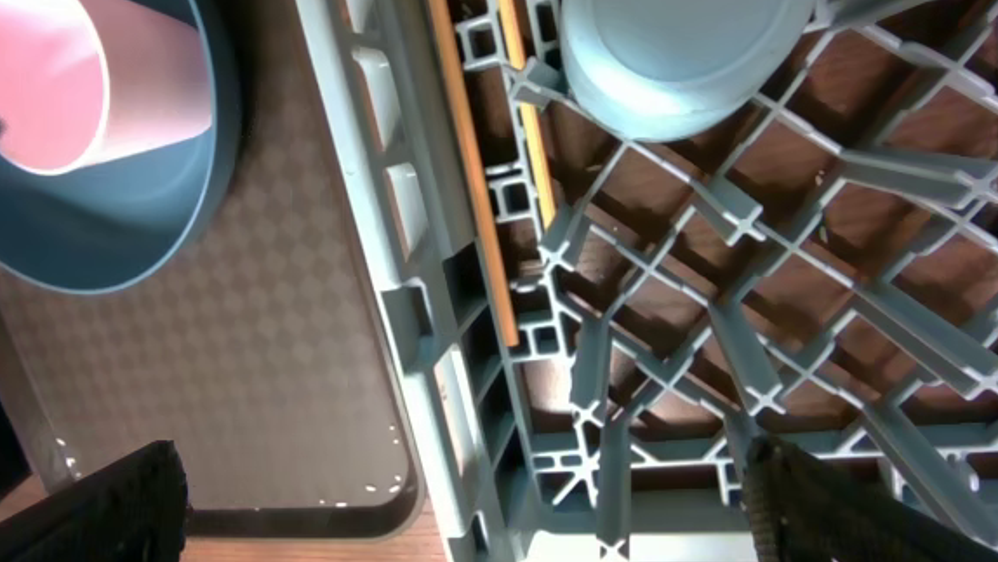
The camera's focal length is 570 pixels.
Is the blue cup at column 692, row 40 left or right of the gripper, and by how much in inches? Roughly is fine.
Right by 2 inches.
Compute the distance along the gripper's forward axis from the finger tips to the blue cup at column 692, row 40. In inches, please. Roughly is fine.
3 inches.
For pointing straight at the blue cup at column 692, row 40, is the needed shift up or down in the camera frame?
Up.
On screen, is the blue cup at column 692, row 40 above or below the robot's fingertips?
Above.
